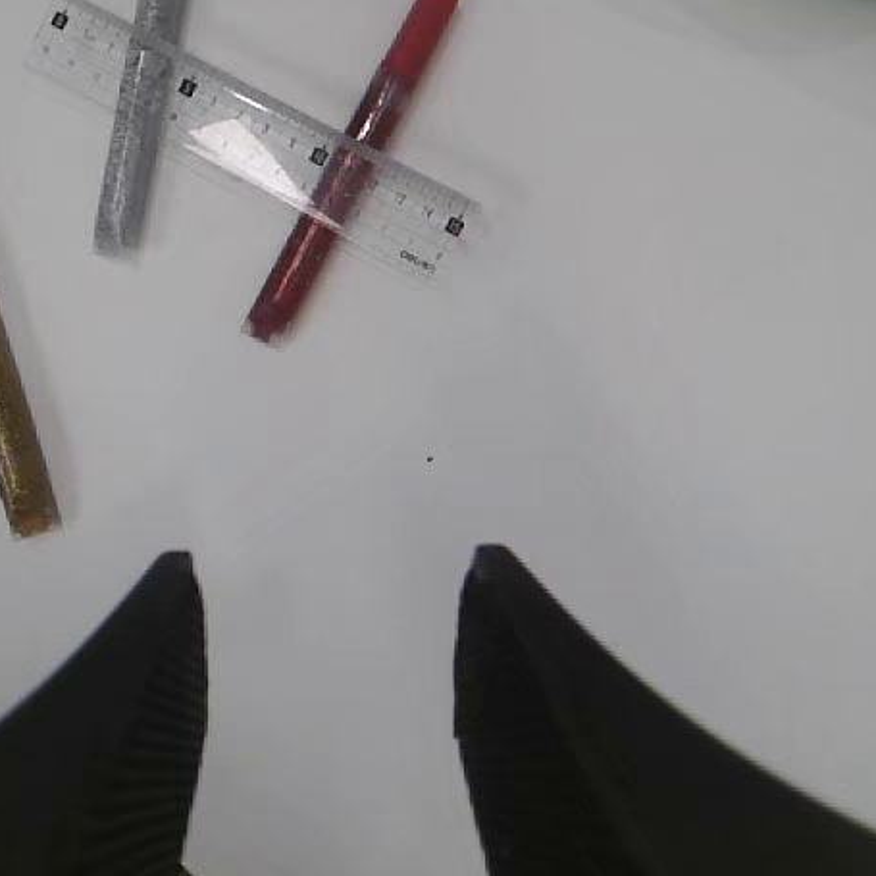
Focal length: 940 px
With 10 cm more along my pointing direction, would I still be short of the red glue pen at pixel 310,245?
yes
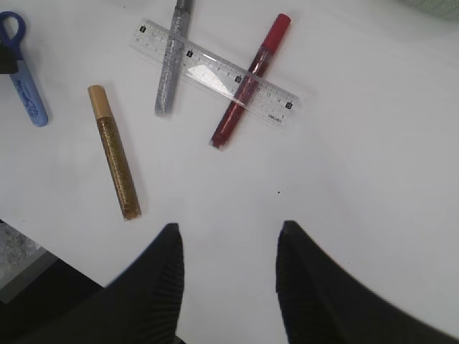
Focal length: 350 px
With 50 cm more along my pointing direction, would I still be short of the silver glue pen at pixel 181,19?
no
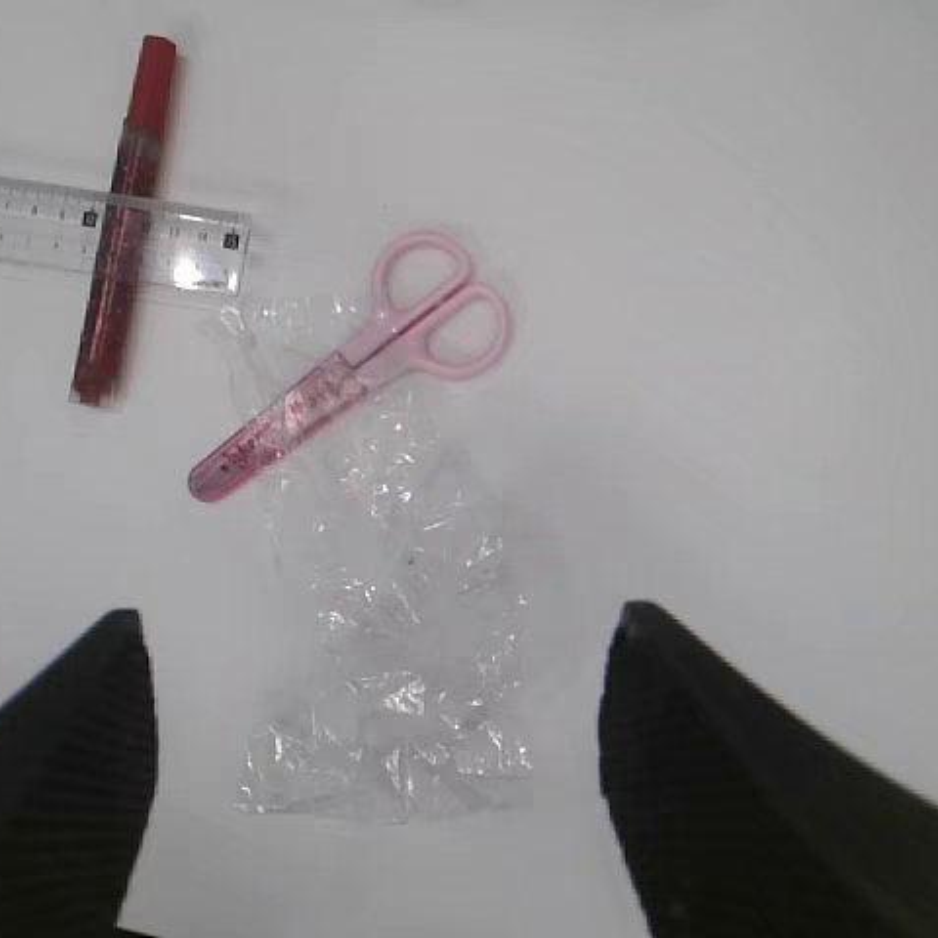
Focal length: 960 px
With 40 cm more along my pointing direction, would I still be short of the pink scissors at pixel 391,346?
no
